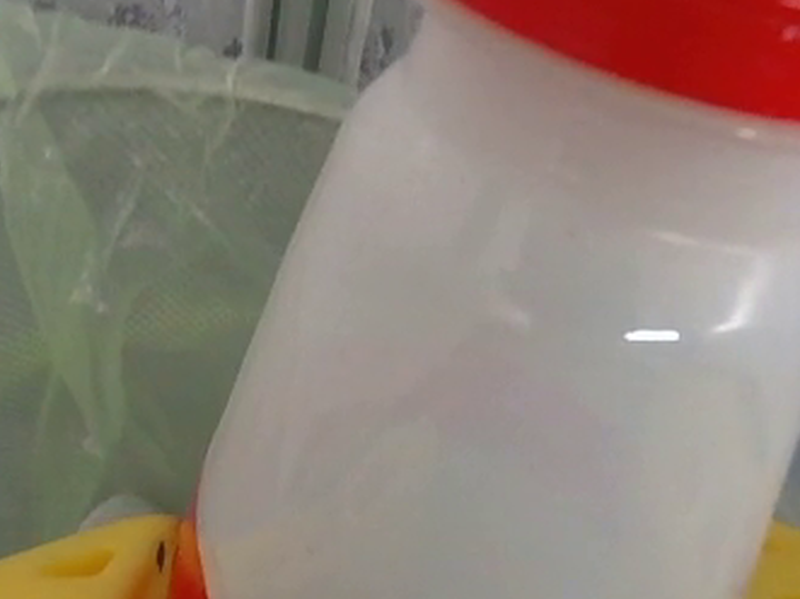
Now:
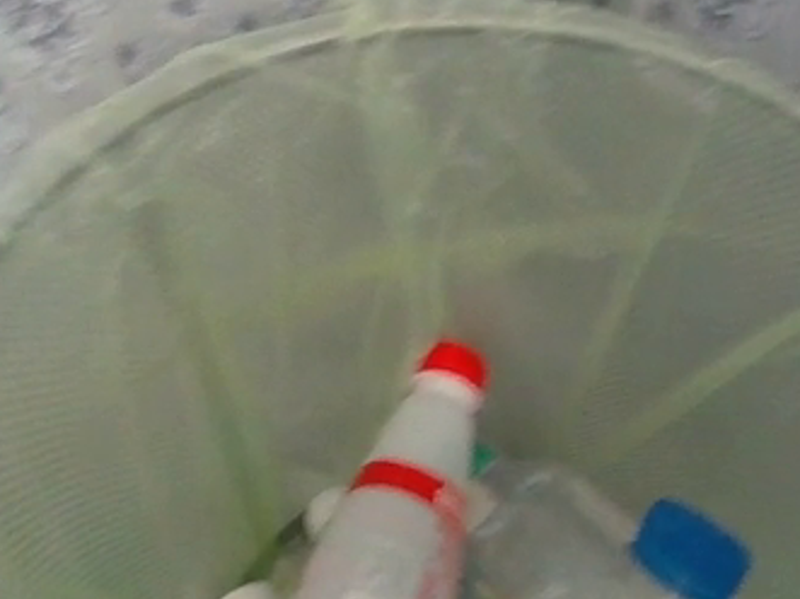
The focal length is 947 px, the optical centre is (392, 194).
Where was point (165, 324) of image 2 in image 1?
out of view
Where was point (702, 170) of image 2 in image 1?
hidden
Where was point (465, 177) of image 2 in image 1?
[145, 257]
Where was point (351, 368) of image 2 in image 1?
[21, 468]
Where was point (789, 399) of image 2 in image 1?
hidden
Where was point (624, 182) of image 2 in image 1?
hidden
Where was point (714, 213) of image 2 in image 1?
hidden
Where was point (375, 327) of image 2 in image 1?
[47, 423]
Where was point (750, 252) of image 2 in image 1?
hidden
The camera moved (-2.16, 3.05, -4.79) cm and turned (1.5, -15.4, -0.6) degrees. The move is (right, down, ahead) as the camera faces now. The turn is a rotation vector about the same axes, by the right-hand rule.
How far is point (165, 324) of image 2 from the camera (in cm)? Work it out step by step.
In image 1: out of view, so can't triangulate
Depth ≈ 30.2 cm
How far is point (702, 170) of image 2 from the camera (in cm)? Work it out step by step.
In image 1: hidden, so can't triangulate
Depth ≈ 29.1 cm
